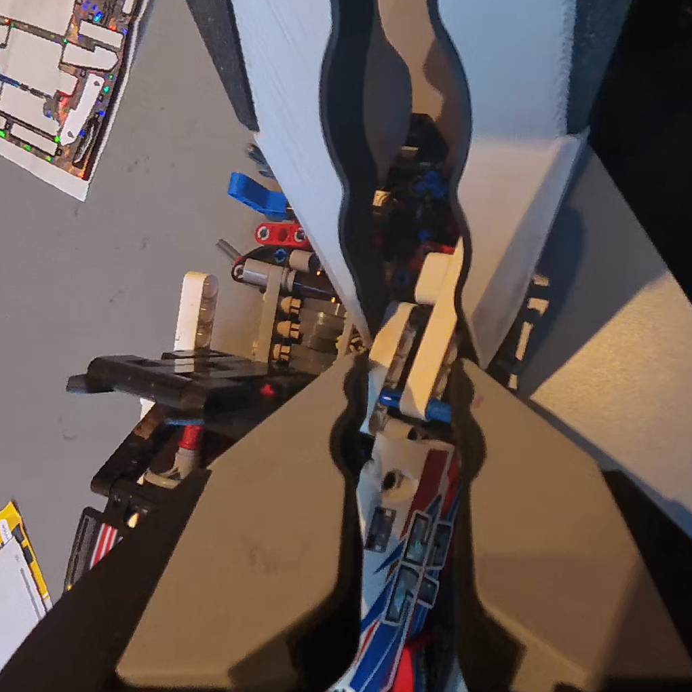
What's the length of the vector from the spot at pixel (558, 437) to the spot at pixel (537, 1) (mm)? It's about 75 mm.
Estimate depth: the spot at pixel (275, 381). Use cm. Somewhere near 14.8 cm.
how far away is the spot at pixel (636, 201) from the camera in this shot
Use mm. Looks like 237 mm.
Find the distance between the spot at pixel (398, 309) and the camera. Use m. It's roughly 0.156 m from the lens.
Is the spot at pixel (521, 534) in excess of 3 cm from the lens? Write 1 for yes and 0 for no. 1
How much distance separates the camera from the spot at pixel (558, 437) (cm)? Estimated at 9.6 cm.
